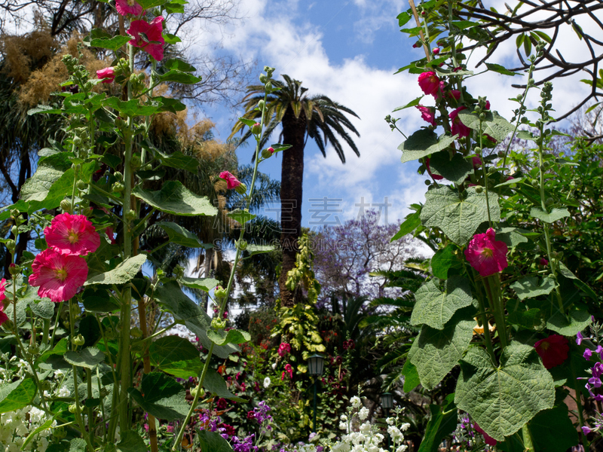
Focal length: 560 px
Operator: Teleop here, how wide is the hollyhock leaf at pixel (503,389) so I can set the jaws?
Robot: Approx. 185 mm.
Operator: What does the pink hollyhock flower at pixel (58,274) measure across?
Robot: Approx. 96 mm.
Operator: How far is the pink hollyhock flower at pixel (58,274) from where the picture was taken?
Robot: Approx. 961 mm.
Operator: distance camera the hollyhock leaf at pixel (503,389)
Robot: Approx. 1052 mm.
